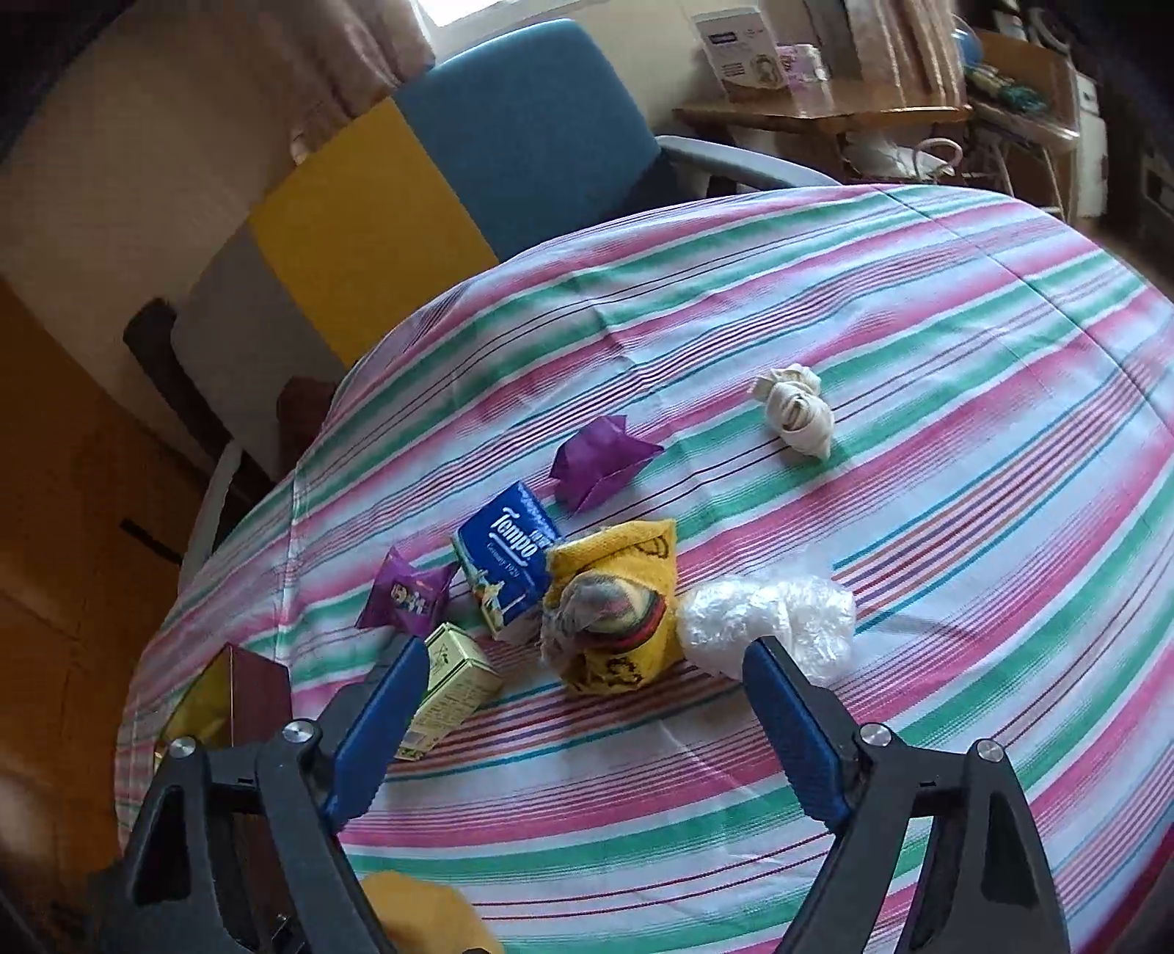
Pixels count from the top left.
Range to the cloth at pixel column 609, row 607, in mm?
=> About 154 millimeters.
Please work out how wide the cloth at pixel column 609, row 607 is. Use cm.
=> About 5.2 centimeters.
